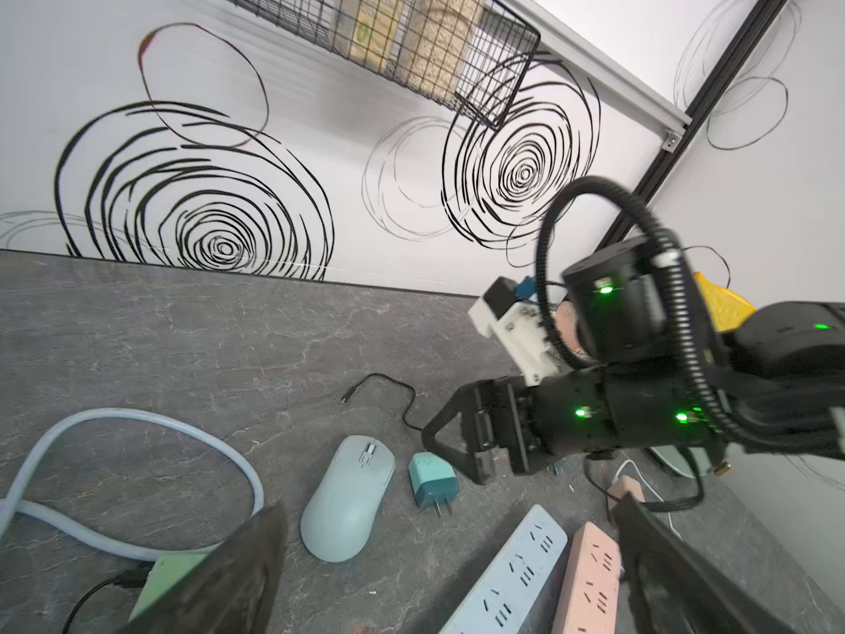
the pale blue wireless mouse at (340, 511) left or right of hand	left
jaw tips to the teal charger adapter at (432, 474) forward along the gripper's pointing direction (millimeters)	194
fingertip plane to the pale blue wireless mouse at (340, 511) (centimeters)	14
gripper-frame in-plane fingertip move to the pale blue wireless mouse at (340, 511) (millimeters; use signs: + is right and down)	(-90, 182)
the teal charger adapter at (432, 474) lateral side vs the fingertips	left
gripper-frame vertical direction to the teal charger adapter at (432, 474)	down
